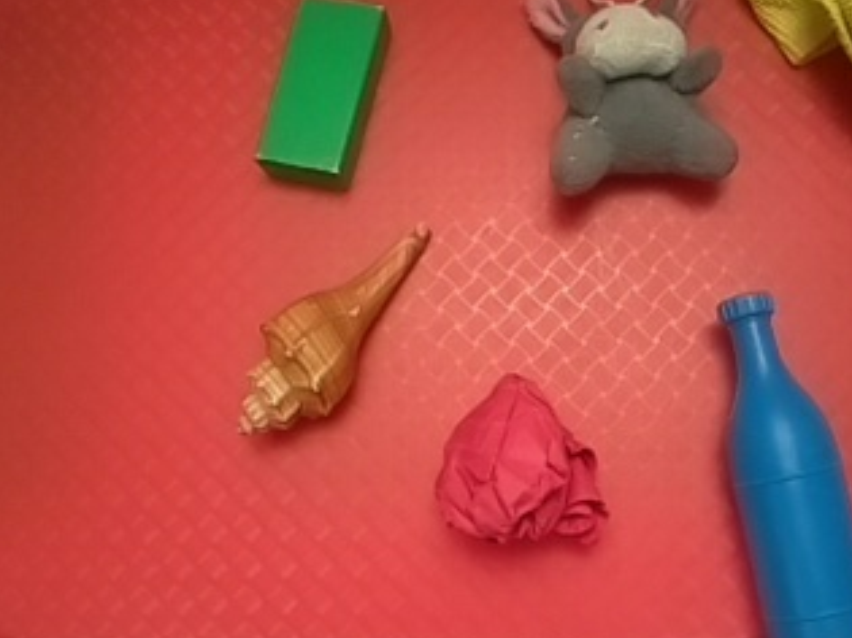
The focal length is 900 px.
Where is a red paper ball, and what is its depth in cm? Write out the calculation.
Position in the image: (523, 463)
Opposite edges: (522, 377), (522, 544)
Size in the image = 544 - 377 = 167 px
Physical size ≈ 5.3 cm
Depth = focal length × physical size / size in the image = 900 × 5.3 / 167 = 28.6 cm
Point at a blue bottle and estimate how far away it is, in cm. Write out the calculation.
Position in the image: (793, 490)
Opposite edges: (736, 490), (842, 466)
Size in the image = √((842 - 736)² + (490 - 466)²) = 109 px
Physical size ≈ 3.2 cm
Depth = focal length × physical size / size in the image = 900 × 3.2 / 109 = 26.4 cm
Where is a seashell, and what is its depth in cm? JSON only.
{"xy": [328, 336], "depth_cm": 28.7}
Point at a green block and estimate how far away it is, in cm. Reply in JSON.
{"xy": [328, 90], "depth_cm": 30.2}
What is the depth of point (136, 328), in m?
0.31
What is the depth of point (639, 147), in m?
0.28
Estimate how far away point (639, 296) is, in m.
0.30
